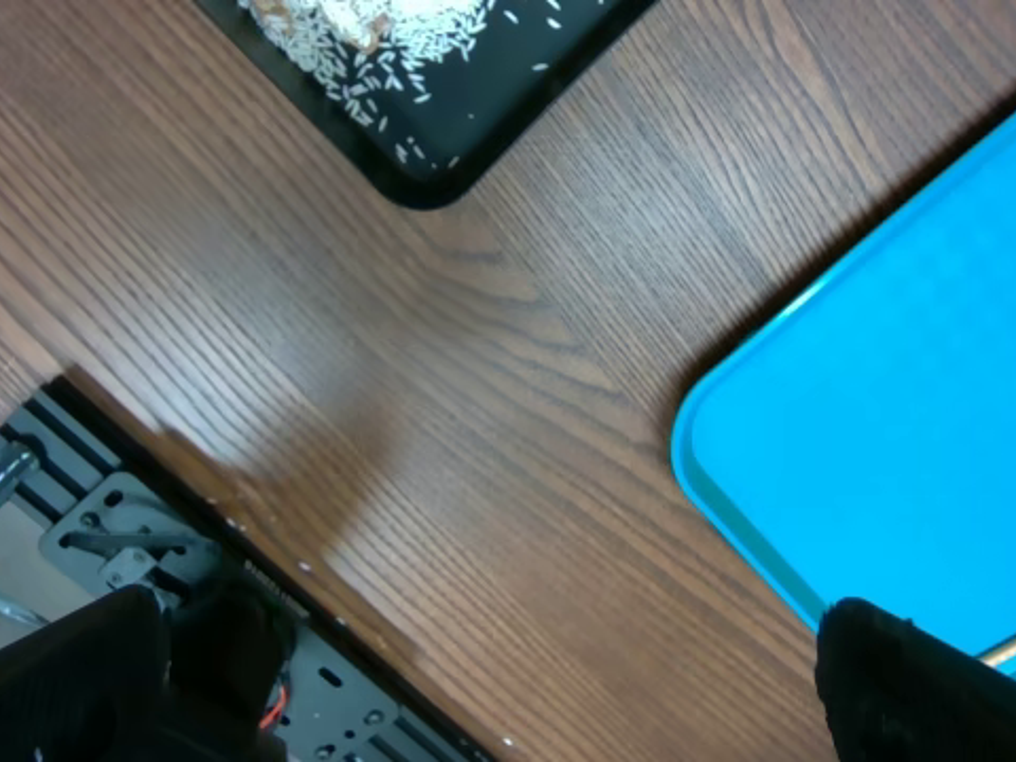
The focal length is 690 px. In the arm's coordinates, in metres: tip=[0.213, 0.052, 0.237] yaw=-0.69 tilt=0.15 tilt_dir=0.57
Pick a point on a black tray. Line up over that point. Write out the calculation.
Black tray: at (490, 92)
Where the gripper would land: (473, 290)
Error right in the picture ≈ 0.008 m
Error up in the picture ≈ 0.089 m
Picture right, in the arm's axes = (cos(yaw), sin(yaw)) = (cos(-0.69), sin(-0.69)) = (0.771, -0.637)
Picture up, in the arm's axes = (-sin(yaw), cos(yaw)) = (0.637, 0.771)
Move = error right · picture right + error up · picture up = 0.008 · (0.771, -0.637) + 0.089 · (0.637, 0.771) = (0.063, 0.064) m
New position = tip + move = (0.213, 0.052) + (0.063, 0.064) = (0.276, 0.116) m
Distance to move = √(0.063² + 0.064²) = 0.090 m
Lined up before moving (within 0.02 m)? 0.090 ≥ 0.02, so no
